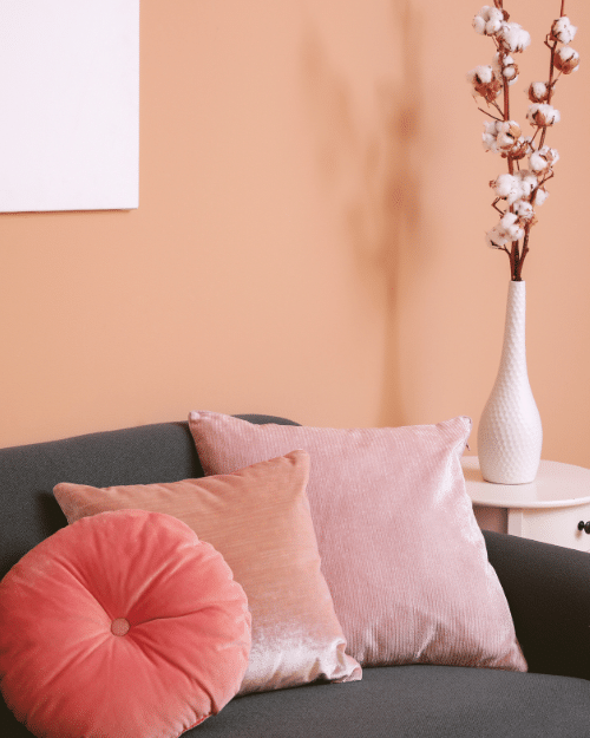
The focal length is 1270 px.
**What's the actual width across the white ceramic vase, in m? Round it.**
0.1

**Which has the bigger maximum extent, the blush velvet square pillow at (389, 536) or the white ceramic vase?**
blush velvet square pillow

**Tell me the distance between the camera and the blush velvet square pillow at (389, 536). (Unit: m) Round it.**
1.7

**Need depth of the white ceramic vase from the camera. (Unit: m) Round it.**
2.1

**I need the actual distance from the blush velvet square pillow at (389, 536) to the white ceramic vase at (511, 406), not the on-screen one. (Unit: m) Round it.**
0.5

